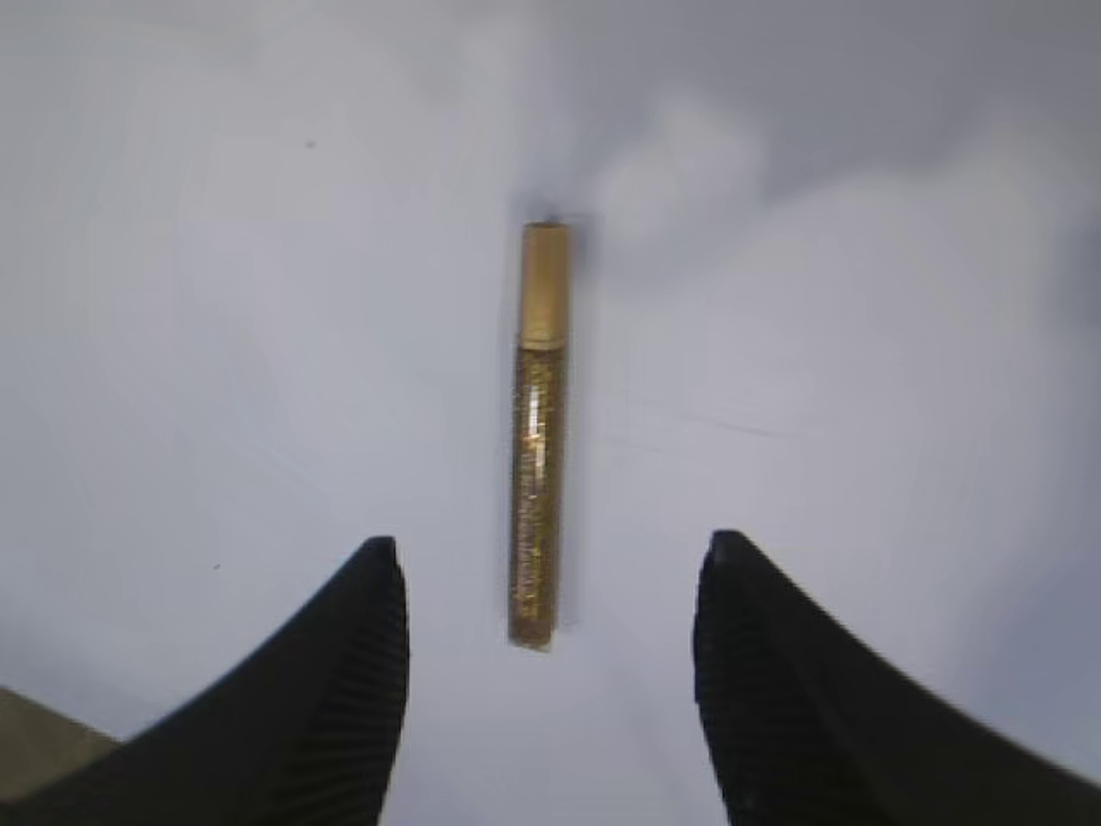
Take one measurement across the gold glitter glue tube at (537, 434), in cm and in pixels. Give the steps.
Actual size: about 1.4 cm
Opposite edges: (513, 434), (563, 436)
Apparent size = sqrt((563 - 513)^2 + (436 - 434)^2) = 50 px
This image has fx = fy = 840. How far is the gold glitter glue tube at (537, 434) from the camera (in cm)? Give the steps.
Distance = focal length * actual size / apparent size = 840 * 1.4 / 50 = 23.5 cm
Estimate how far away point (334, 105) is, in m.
0.232
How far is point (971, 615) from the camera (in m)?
0.230
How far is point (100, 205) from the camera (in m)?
0.263
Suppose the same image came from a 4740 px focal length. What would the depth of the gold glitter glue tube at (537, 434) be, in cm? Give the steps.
Distance = focal length * actual size / apparent size = 4740 * 1.4 / 50 = 132.7 cm
